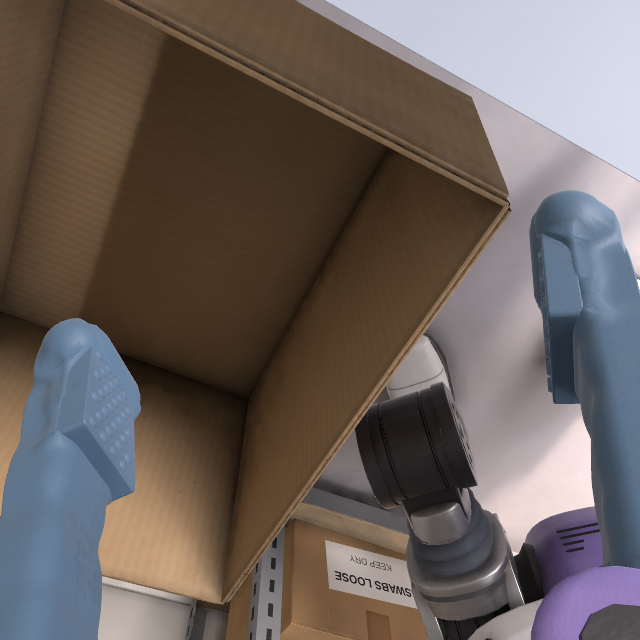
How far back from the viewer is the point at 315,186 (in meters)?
0.493

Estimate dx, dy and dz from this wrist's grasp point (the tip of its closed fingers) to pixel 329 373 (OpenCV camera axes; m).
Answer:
(0.008, 0.041, 0.260)

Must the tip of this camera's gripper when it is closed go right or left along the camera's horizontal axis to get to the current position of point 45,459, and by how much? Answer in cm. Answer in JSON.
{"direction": "left", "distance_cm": 4.9}

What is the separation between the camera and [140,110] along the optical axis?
1.496ft

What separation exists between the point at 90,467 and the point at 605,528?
90mm

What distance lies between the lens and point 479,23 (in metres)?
0.197

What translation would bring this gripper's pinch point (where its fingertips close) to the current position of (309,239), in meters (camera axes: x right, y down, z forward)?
(-0.009, -0.073, 0.386)

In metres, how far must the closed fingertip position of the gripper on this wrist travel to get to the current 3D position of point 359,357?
0.219

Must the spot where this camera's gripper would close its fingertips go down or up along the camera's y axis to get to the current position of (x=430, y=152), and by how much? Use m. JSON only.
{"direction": "up", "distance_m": 0.070}

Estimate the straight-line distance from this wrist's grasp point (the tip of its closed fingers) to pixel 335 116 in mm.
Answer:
127

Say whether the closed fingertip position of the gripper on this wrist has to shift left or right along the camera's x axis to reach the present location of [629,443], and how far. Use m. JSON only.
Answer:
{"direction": "right", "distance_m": 0.040}

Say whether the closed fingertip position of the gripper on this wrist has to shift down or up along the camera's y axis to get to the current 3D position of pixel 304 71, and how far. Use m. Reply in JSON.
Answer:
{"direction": "up", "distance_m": 0.103}

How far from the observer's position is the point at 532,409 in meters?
1.043

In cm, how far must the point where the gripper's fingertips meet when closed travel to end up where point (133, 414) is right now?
5.3

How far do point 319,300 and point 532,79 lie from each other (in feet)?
1.020

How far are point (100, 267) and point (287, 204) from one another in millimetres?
193

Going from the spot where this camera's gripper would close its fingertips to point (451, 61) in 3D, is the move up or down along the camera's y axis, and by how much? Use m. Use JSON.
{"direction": "up", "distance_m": 0.092}

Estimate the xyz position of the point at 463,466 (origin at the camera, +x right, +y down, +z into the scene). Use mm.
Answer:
(154, 157, 595)

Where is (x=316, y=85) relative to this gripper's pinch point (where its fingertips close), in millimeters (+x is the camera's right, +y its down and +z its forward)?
(-1, -95, 97)

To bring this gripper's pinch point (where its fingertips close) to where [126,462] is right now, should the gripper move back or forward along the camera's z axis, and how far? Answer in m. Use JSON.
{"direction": "back", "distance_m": 0.020}
